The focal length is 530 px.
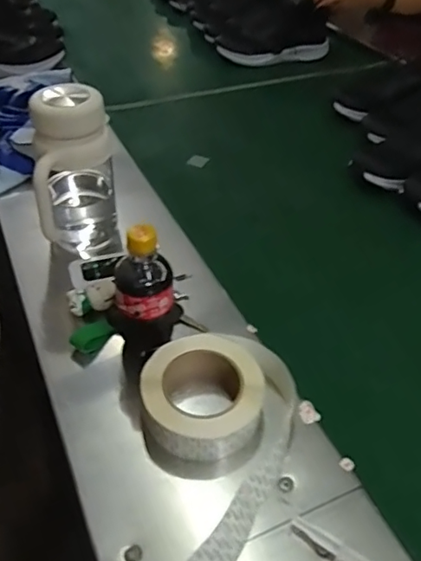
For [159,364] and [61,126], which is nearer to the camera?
[159,364]

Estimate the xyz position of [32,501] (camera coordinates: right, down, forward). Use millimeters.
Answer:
(-323, 401, 985)

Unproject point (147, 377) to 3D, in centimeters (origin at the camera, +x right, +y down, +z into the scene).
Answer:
(-6.4, 9.8, 54.4)

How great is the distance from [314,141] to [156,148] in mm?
289

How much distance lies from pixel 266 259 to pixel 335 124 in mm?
316

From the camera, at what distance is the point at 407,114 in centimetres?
97.7

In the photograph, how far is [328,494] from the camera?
1.644 feet

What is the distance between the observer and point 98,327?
0.616 meters

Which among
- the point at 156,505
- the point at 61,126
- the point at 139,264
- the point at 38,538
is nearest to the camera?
the point at 156,505

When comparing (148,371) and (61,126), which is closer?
(148,371)

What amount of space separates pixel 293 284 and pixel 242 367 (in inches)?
15.01

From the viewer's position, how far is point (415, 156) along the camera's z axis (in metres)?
0.909

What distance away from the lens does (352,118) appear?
102.4 cm

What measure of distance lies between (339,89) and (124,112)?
44.6cm

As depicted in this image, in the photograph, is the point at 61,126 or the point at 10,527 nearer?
the point at 61,126

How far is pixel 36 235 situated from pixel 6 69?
1.581 ft

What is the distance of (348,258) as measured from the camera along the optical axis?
2.908 feet

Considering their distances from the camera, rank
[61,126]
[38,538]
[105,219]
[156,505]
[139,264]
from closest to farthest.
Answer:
1. [156,505]
2. [139,264]
3. [61,126]
4. [105,219]
5. [38,538]

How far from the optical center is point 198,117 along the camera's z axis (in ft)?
3.426

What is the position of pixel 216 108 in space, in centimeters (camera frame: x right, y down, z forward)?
(1.3, -34.9, 106.6)

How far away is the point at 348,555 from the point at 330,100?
2.799 ft

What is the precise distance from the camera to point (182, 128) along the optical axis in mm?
1018

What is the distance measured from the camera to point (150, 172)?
93.6 cm
